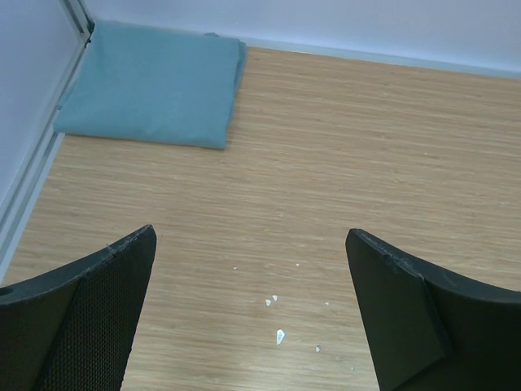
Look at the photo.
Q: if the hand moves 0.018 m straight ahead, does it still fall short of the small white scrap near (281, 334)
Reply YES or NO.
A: YES
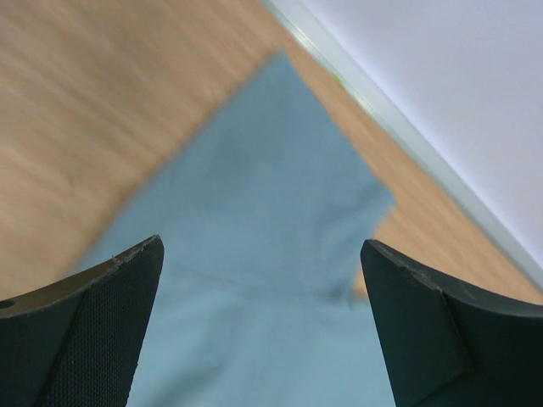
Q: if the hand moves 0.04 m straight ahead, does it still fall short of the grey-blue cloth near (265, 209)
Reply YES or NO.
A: YES
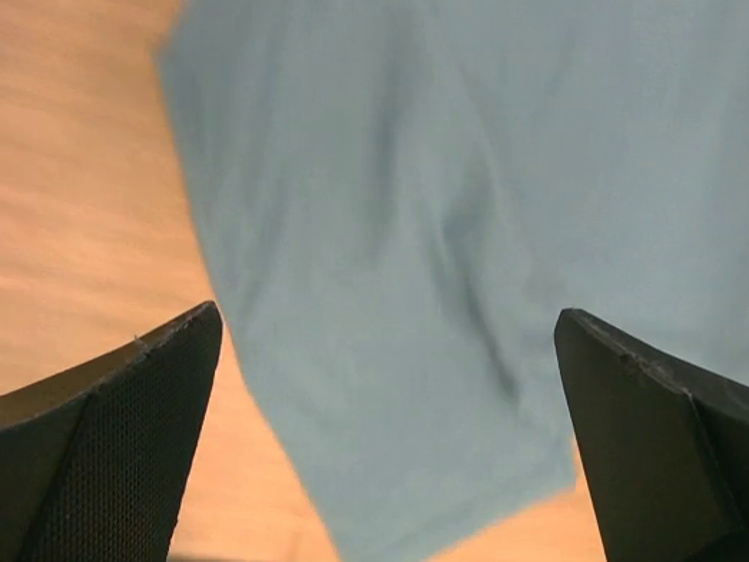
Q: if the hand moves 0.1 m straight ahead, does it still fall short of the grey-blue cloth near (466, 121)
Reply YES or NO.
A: YES
